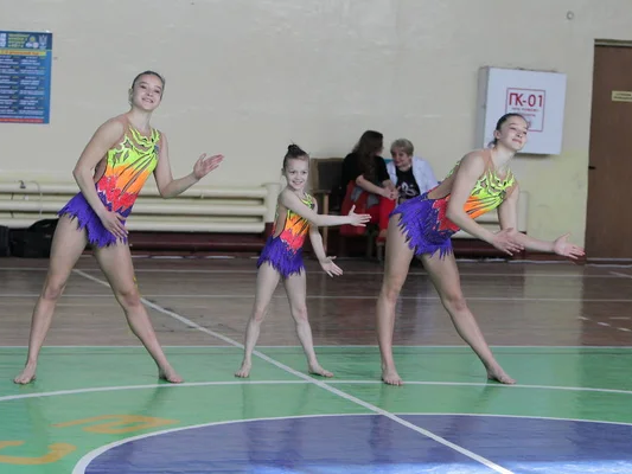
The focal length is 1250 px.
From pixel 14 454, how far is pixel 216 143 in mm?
10821

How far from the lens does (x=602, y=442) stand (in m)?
5.75

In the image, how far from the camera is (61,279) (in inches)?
265

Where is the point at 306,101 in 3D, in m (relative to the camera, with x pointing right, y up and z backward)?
(-0.12, 1.74, -16.02)

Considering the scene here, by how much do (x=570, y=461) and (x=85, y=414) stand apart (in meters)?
2.30

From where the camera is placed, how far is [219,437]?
5579mm

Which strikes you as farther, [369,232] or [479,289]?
[369,232]

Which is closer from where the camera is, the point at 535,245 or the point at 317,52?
the point at 535,245

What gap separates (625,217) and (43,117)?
8.18 metres

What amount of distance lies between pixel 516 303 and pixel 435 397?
16.8 ft

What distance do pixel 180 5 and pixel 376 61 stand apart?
2.64m

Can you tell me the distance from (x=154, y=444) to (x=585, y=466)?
5.99 ft

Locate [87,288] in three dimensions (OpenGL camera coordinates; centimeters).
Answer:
(-217, -49, -1185)

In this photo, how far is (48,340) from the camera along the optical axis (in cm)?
847

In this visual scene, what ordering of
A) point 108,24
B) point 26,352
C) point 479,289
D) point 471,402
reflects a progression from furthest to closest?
1. point 108,24
2. point 479,289
3. point 26,352
4. point 471,402

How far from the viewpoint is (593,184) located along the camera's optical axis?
17.6 meters

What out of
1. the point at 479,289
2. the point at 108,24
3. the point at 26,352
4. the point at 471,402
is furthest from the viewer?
the point at 108,24

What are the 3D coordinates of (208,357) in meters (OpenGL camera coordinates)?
(-0.69, -0.77, -8.01)

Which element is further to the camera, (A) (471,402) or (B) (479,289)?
(B) (479,289)

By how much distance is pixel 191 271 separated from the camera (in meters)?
14.0

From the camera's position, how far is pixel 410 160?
589 inches

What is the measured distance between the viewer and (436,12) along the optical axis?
16.4m

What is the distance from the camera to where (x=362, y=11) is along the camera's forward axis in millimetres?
16176
